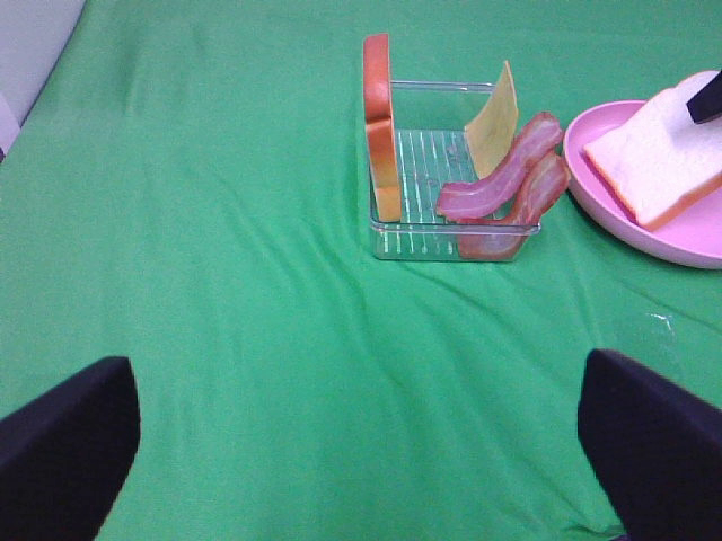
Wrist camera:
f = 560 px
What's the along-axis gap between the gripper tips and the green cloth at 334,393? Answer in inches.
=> 8.7
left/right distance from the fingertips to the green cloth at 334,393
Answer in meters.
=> left: 0.014
